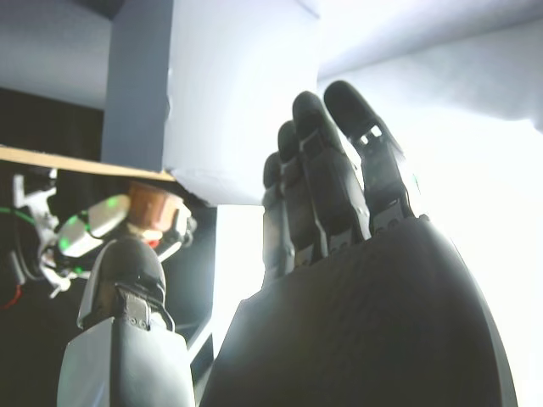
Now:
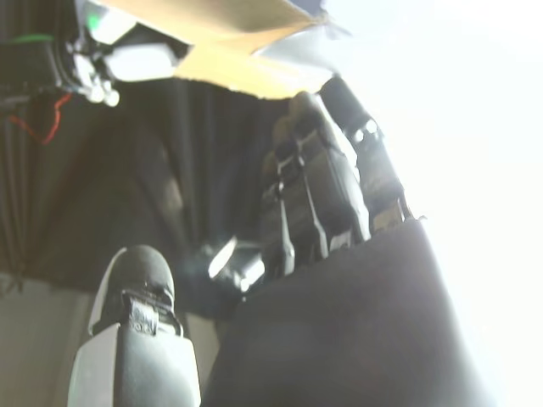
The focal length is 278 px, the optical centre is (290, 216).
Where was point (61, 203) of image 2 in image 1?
out of view
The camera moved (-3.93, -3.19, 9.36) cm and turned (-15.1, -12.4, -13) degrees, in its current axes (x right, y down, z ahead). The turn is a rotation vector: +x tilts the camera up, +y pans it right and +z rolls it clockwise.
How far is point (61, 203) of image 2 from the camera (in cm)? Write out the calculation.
Match in image 1: out of view, so can't triangulate
Estimated depth ≈ 74.4 cm
